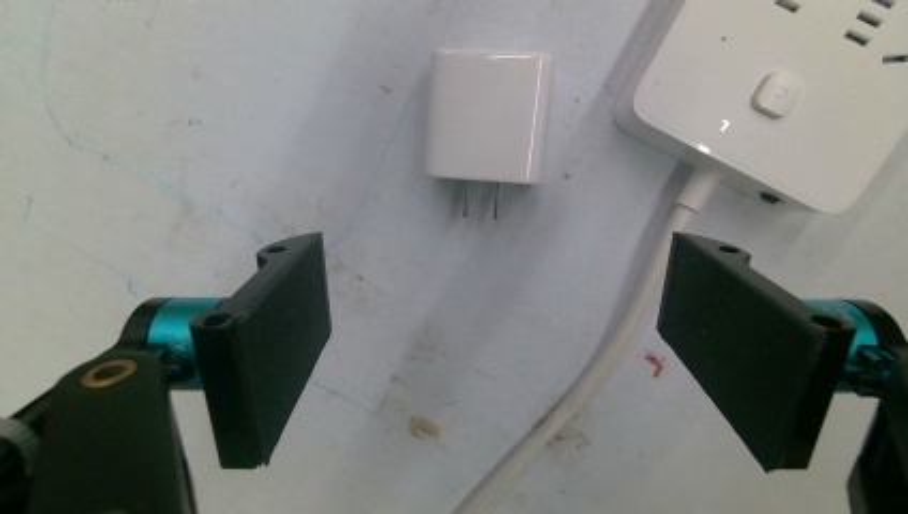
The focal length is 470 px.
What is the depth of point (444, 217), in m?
0.206
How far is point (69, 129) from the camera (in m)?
0.226
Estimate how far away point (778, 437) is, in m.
0.075
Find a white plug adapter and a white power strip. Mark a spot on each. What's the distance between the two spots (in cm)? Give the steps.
White plug adapter: at (489, 116), depth: about 17.2 cm
White power strip: at (797, 101), depth: about 15.5 cm
Difference across the image: about 10.2 cm
Depth difference = 17.2 - 15.5 = 1.7 cm
Total distance = sqrt(difference across the image^2 + depth difference^2) = sqrt(10.2^2 + 1.7^2) = 10.3 cm
